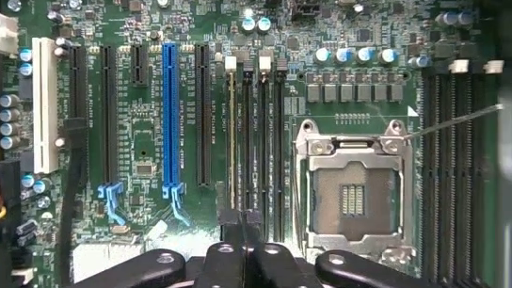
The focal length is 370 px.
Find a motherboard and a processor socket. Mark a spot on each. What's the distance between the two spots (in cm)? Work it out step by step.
Motherboard: pixel (199, 100), depth ≈ 23.6 cm
Processor socket: pixel (358, 175), depth ≈ 23.6 cm
Gap in the image plane ≈ 11.2 cm
Depth gap = 23.6 − 23.6 = 0.0 cm
Distance = √(gap in the image plane² + depth gap²) = √(11.2² + 0.0²) = 11.2 cm
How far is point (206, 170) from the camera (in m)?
0.236
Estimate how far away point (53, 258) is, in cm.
25.0
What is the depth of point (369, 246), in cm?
23.4
